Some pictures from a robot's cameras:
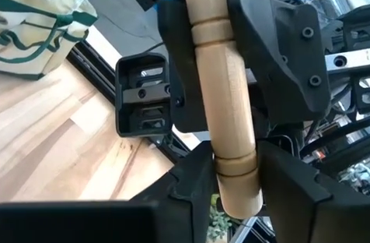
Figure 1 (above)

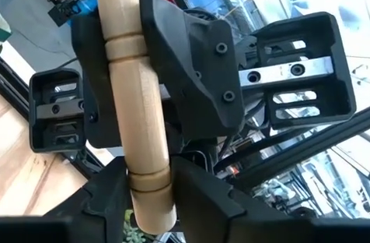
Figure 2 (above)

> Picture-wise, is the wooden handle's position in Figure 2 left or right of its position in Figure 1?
left
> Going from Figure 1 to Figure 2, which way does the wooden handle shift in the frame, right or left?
left
